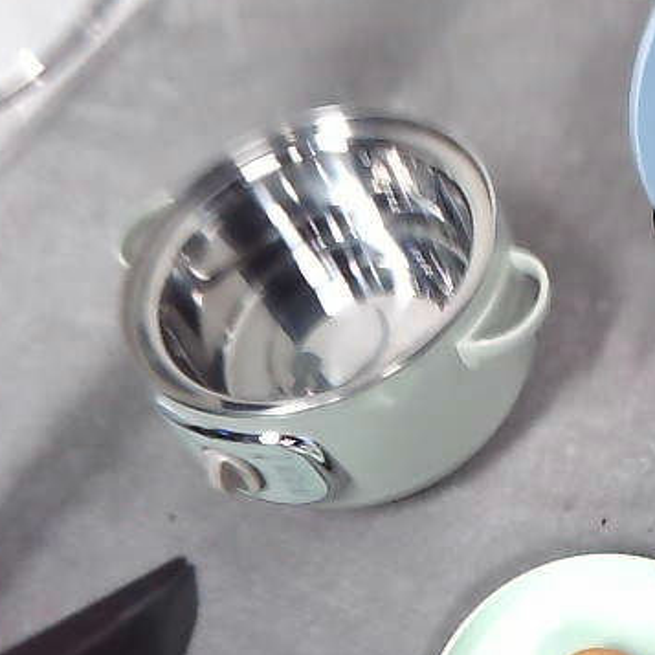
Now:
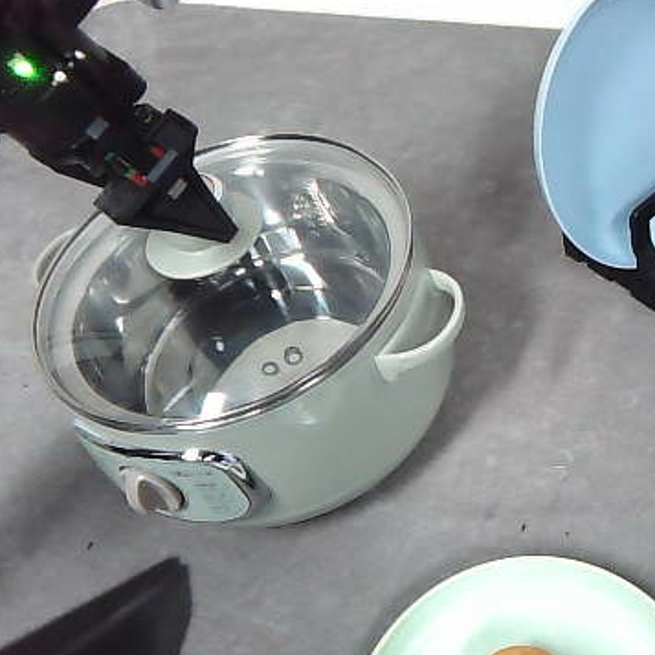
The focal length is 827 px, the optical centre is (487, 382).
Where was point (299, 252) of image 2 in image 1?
[381, 228]
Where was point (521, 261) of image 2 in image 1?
[608, 239]
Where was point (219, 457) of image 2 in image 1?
[298, 442]
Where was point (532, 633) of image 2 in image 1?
[612, 635]
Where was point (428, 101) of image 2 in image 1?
[513, 65]
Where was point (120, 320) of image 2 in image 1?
[199, 295]
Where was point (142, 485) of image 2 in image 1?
[224, 466]
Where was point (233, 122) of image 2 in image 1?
[315, 86]
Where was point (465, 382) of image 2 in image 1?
[546, 365]
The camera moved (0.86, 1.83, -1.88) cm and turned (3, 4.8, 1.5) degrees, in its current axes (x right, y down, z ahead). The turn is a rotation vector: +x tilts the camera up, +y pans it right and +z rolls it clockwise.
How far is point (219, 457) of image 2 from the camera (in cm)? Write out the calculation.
In image 1: (298, 442)
Lens distortion: small
Without the rotation = (298, 442) rotated by (-3, -4.8, -1.5) degrees = (225, 494)
Parallax in y = 494 - 457 = 37 px
Pixels from centre = 494 - 382 = 112 px
Depth = (focal length × move down - pixels from centre × move ahead) / parallax = (827 × 1.83 - 112 × (-1.88)) / 37 = (1513.41 - (-210.56)) / 37 = 1723.97 / 37 = 46.6 cm
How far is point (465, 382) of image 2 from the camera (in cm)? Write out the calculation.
In image 1: (546, 365)
Lens distortion: small
Without the rotation = (546, 365) rotated by (-3, -4.8, -1.5) degrees = (477, 408)
Parallax in y = 408 - 382 = 26 px
Pixels from centre = 408 - 382 = 26 px
Depth = (focal length × move down - pixels from centre × move ahead) / parallax = (827 × 1.83 - 26 × (-1.88)) / 26 = (1513.41 - (-48.88)) / 26 = 1562.29 / 26 = 60.1 cm
